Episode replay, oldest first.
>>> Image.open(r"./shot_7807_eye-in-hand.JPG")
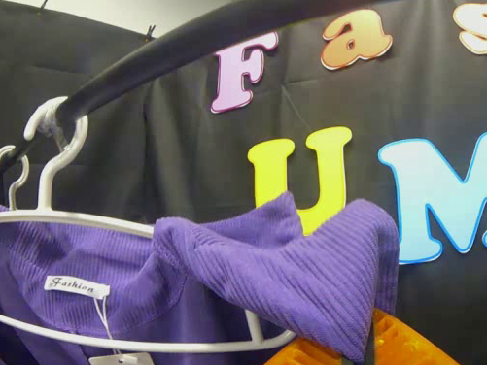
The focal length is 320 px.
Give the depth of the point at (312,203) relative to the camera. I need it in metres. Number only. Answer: 0.784
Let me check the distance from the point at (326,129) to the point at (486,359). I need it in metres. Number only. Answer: 0.786
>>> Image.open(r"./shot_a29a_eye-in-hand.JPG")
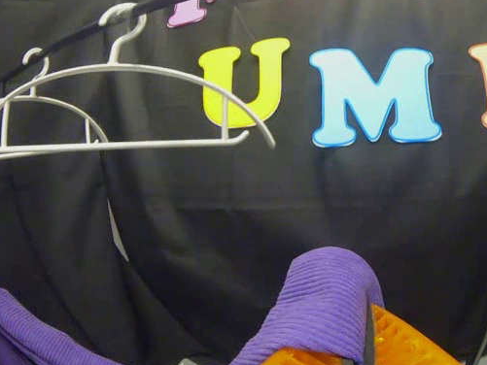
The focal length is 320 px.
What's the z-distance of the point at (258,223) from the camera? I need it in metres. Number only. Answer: 0.903
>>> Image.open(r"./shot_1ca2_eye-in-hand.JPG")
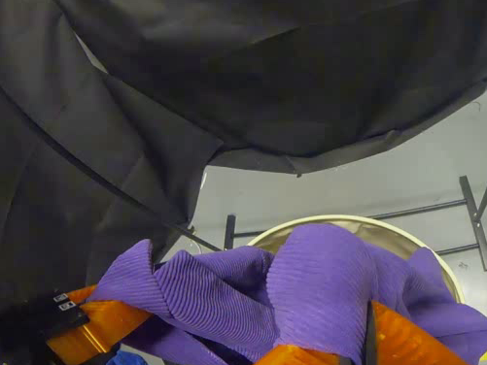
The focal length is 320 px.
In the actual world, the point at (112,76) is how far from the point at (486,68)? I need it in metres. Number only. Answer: 1.274
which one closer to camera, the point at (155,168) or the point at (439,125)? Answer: point at (439,125)
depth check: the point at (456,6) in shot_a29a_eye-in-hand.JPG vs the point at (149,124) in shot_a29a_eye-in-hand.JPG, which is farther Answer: point at (149,124) in shot_a29a_eye-in-hand.JPG
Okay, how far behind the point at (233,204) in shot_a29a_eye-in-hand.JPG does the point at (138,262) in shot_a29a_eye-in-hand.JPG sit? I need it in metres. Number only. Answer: 0.171
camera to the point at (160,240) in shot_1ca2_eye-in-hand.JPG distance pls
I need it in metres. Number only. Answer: 1.345
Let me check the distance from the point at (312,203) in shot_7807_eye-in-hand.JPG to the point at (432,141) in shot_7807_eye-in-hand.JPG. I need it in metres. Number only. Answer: 0.348
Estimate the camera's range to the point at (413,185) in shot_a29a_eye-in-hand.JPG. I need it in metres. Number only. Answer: 0.752
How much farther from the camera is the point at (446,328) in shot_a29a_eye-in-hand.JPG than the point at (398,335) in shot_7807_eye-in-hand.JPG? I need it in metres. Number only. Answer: 0.700
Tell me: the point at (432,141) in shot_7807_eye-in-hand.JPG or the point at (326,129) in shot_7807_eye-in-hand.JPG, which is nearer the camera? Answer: point at (432,141) in shot_7807_eye-in-hand.JPG
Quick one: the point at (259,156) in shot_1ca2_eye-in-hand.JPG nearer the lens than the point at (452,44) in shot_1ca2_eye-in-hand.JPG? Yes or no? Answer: no
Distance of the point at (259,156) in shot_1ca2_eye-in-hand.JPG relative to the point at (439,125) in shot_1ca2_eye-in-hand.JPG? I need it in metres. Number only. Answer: 0.707
